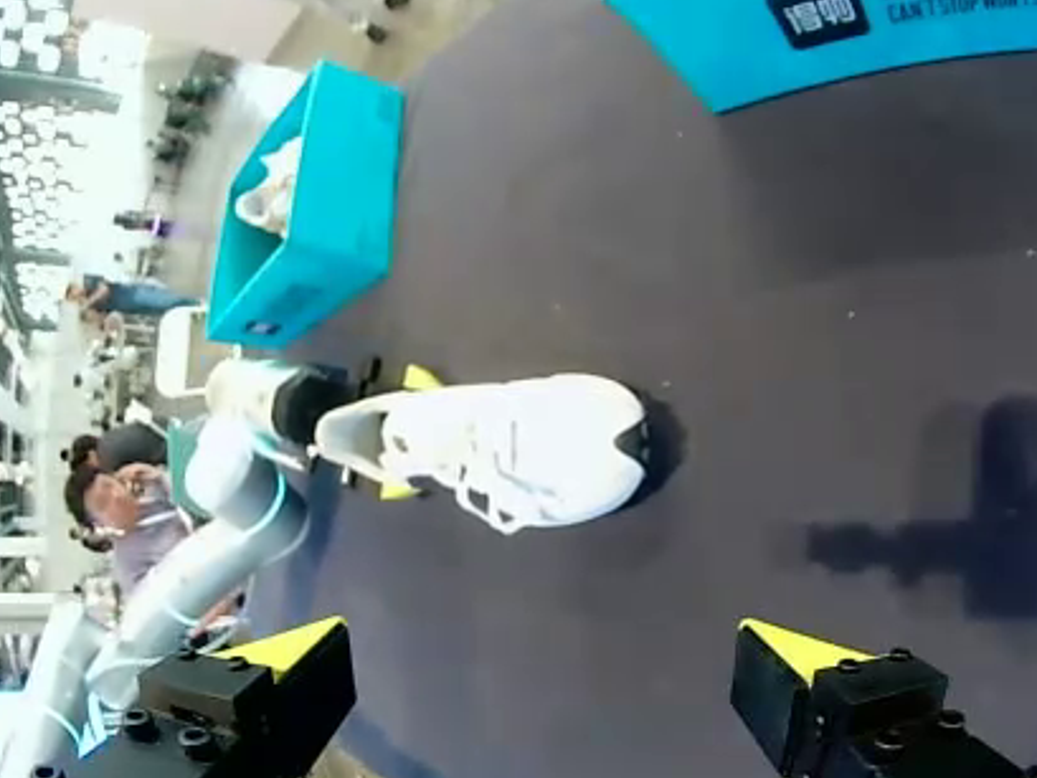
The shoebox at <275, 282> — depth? 57 cm.
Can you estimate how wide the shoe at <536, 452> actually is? 9 cm.
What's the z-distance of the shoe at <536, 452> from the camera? 34 cm.
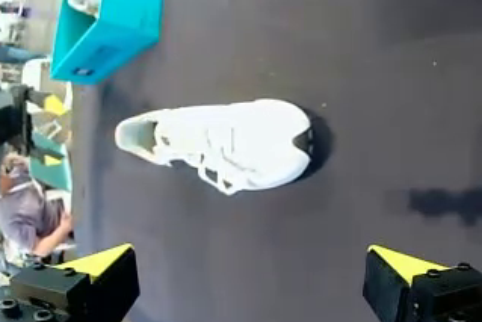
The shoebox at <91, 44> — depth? 57 cm.
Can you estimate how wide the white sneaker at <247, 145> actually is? 10 cm.
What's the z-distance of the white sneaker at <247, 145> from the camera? 34 cm.
